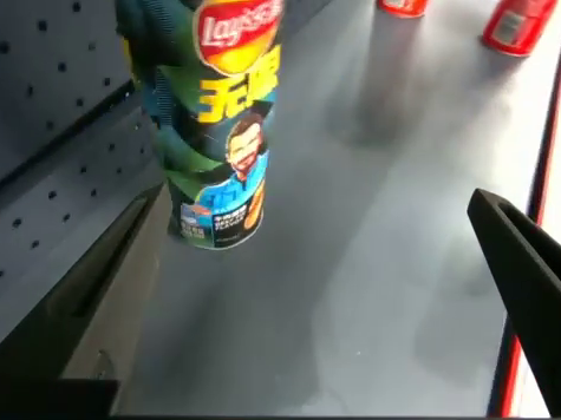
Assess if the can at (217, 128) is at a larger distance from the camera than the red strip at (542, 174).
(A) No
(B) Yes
A
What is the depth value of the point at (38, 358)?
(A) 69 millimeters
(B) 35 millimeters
A
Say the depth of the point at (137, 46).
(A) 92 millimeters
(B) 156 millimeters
B
